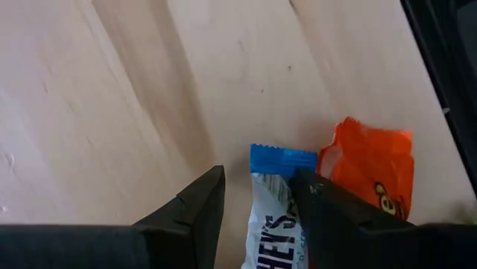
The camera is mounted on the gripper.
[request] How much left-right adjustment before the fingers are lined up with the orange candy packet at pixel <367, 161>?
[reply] 1.8 in to the right
